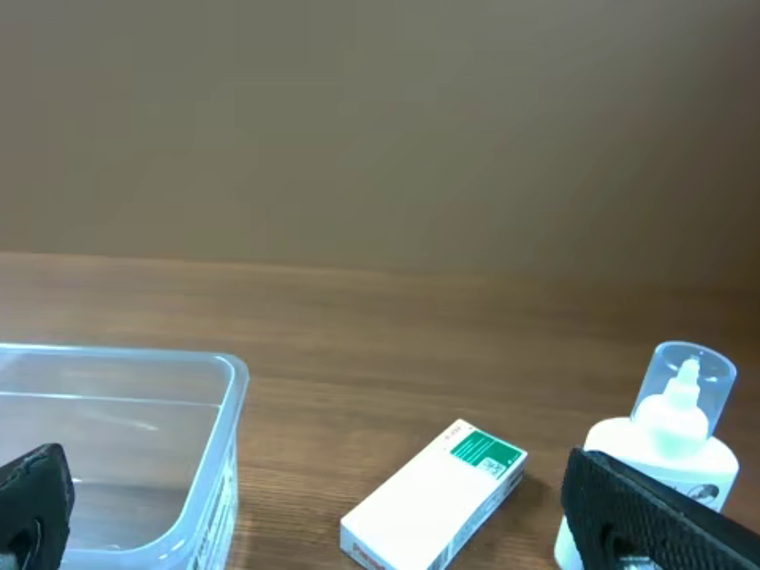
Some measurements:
Operator: Suppose the container near (136, 406) gets flicked horizontally so it leaves the picture as soon as possible. Does it go right or left?
Robot: left
Operator: Compared with the spot now at the image centre, does the container near (136, 406) slip out of the picture earlier or later when the camera turns right?
Robot: earlier
